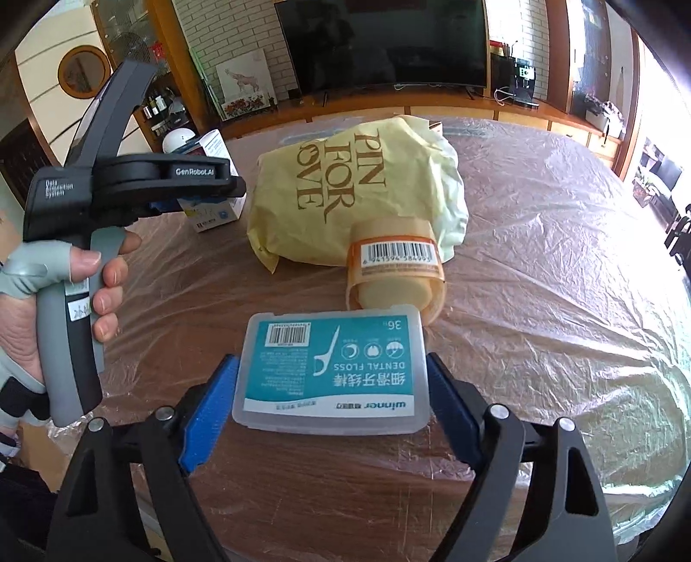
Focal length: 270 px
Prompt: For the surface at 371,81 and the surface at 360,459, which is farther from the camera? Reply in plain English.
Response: The surface at 371,81 is deeper.

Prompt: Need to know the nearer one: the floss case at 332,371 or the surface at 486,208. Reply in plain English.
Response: That would be the floss case at 332,371.

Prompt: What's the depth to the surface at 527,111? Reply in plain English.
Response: Close to 103.7 centimetres.

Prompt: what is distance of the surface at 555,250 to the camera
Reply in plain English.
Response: Maybe 13.9 centimetres.

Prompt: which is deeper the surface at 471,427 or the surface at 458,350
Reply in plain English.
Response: The surface at 458,350, it's more distant.

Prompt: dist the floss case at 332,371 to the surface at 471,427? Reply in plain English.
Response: My estimate is 5.6 centimetres.

